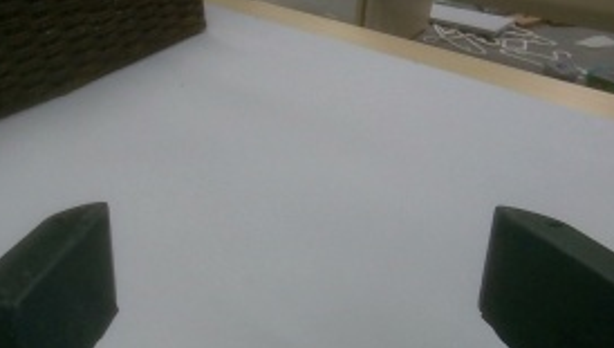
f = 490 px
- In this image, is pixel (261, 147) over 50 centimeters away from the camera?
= Nope
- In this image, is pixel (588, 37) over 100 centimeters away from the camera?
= Yep
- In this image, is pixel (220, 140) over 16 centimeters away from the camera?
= Yep
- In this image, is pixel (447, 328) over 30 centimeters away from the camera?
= Nope
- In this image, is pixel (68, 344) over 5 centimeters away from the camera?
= Yep
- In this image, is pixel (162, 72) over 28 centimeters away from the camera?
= Yep
